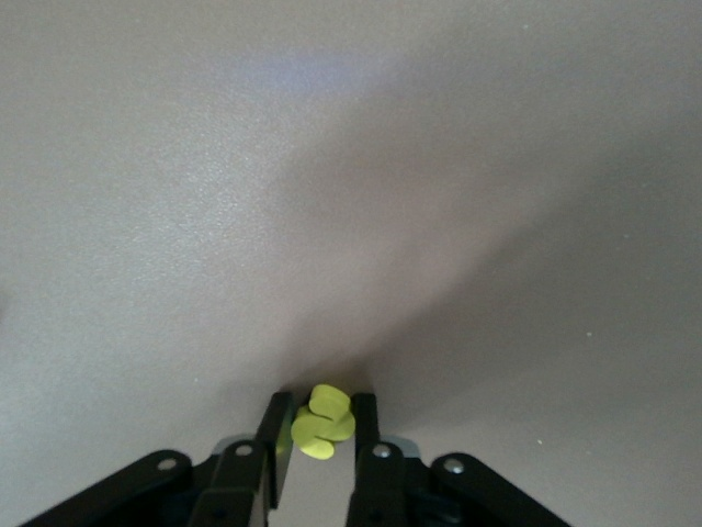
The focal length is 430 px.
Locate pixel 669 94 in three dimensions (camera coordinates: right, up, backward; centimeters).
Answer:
(9.7, 5.2, -13.0)

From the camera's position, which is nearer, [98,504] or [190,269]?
[98,504]

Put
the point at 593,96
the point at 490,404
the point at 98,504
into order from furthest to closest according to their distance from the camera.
the point at 490,404, the point at 593,96, the point at 98,504

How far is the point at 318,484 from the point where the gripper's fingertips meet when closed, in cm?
2.6

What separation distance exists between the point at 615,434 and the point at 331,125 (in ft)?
0.490

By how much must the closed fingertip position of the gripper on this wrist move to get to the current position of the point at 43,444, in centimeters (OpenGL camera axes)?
(-11.3, -1.2, -0.5)

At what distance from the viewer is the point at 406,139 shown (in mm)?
137

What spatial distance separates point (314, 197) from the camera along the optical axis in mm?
142

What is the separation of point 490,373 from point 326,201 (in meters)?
0.084

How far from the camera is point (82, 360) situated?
0.524 ft

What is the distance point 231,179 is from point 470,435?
0.126 m

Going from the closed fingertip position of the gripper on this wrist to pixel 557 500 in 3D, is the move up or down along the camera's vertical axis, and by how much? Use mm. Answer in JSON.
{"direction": "down", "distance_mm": 30}

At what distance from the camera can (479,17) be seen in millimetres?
128

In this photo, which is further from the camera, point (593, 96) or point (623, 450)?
point (623, 450)

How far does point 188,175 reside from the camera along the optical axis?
0.143m

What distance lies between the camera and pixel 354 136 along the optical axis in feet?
0.450

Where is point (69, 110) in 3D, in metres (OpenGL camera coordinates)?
(-0.095, 0.052, -0.140)

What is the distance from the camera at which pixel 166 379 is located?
159mm

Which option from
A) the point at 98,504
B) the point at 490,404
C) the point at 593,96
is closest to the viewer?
the point at 98,504

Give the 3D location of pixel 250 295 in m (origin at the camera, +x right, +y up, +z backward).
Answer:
(-0.036, -0.011, -0.150)

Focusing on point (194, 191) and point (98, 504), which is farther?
point (194, 191)

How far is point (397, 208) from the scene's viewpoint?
0.141 metres

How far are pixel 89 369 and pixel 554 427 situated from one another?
176 mm

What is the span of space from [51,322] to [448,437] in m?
0.154

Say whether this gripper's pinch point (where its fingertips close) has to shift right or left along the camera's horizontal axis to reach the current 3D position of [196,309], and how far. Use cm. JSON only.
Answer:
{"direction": "left", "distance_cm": 4.6}

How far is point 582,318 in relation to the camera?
0.146m

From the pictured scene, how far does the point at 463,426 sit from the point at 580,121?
0.112 meters
